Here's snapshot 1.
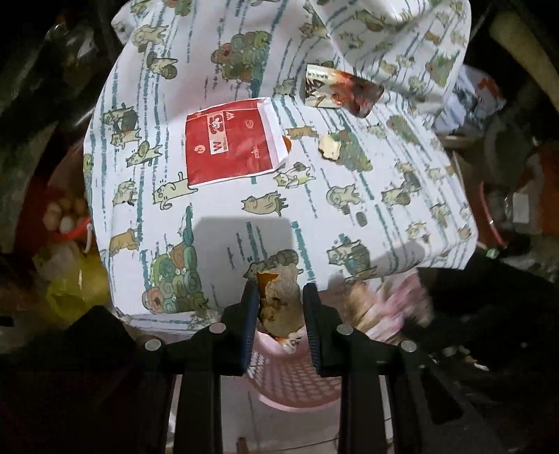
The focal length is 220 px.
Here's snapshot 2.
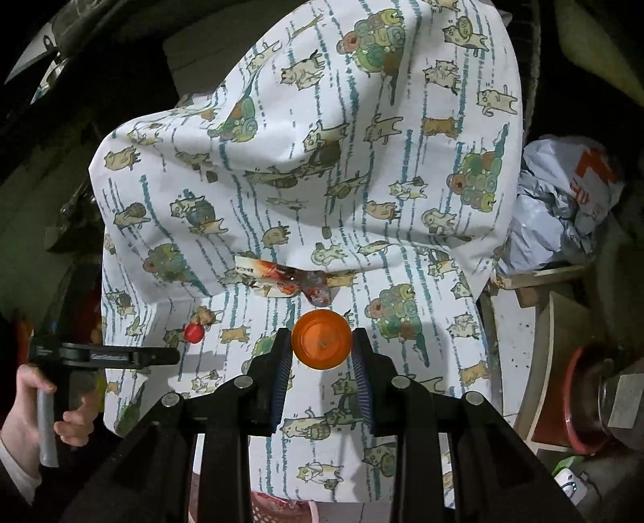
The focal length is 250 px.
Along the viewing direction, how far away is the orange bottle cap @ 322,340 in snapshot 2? 116 mm.
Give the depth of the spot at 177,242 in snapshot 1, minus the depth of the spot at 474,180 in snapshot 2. -41 mm.
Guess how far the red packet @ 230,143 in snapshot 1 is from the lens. 228 mm.
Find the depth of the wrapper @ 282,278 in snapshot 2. 282 mm.
